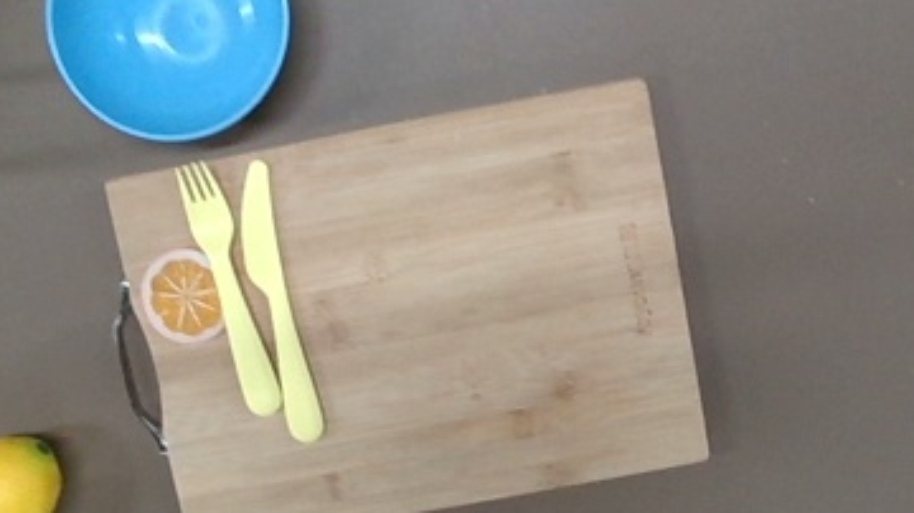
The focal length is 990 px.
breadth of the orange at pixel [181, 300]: 0.05 m.
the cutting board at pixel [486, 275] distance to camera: 0.59 m.
